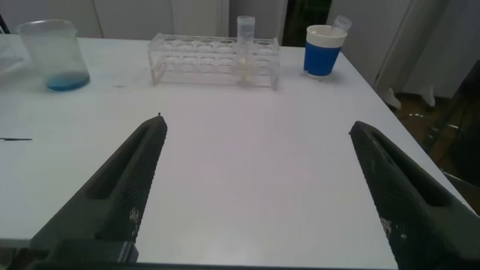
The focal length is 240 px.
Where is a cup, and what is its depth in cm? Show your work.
Location: (49, 36)
Edge pixels: (34, 64), (77, 41)
Apparent span = √((77 − 34)² + (64 − 41)²) = 49 px
Real span ≈ 7.7 cm
Depth = focal length × real span ÷ apparent span = 240 × 7.7 ÷ 49 = 37.7 cm
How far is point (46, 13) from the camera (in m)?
1.207
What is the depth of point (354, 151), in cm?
33.7
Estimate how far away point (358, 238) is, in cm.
23.8
